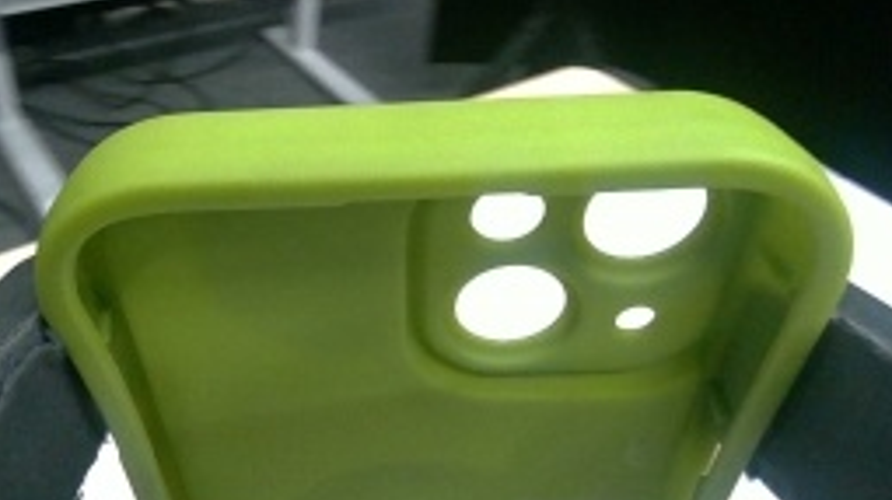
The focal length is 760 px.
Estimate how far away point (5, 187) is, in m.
1.48
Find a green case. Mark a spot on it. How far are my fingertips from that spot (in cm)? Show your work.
Where the fingertips would meet: pixel (411, 285), depth ≈ 11.4 cm
Green case: pixel (432, 484), depth ≈ 10.1 cm
Ahead = object depth − fingertip depth = 10.1 − 11.4 = -1.3 cm
Right of the fingertips ≈ 0.2 cm
Down from the fingertips ≈ 2.6 cm
Straight-line distance = √(ahead² + right² + down²) = √((-1.3)² + 0.2² + 2.6²) = 2.9 cm
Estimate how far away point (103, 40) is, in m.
1.94
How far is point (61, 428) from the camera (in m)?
0.08
